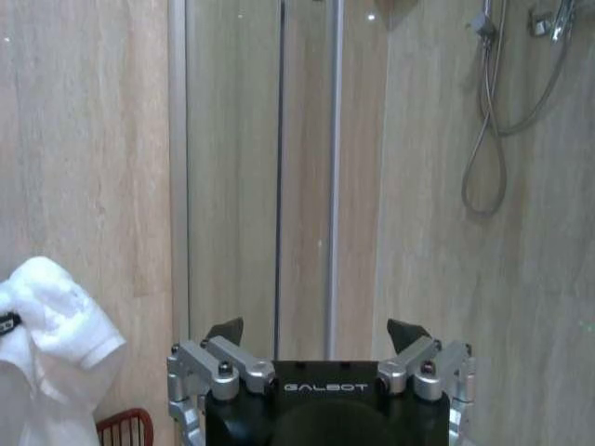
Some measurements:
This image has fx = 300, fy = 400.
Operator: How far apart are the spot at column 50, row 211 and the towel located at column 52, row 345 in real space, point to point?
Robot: Around 0.211 meters.
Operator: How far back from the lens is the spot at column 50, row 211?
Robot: Around 0.582 meters.
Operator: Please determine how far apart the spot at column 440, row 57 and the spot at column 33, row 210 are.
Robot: Around 1.135 meters.
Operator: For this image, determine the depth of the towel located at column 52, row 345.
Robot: Around 0.481 meters.
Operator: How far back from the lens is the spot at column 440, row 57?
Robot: Around 1.005 meters.
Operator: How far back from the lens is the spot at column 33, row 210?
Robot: Around 0.567 meters.
